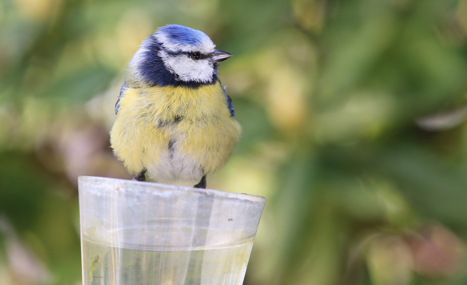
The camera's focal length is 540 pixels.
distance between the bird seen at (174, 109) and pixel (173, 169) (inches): 1.0
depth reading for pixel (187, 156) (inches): 7.6
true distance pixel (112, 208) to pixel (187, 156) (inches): 2.3
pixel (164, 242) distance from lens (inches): 5.4
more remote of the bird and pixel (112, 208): bird
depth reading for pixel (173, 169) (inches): 7.9
